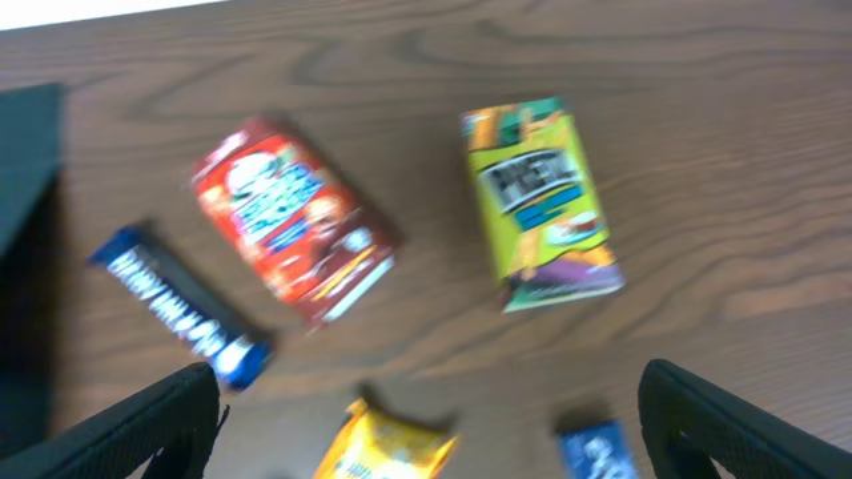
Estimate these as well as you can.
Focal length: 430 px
The lateral move that lines the hand up with the blue Cadbury Dairy Milk bar at 196,317 is 14.6 cm to the left.
The lateral move that lines the hand up with the yellow packet at 382,447 is 2.4 cm to the left.
The lateral move that lines the hand up with the small blue packet at 593,446 is 10.2 cm to the right.
The approach depth from the fingertips to the yellow packet at 382,447 is about 10.7 cm.
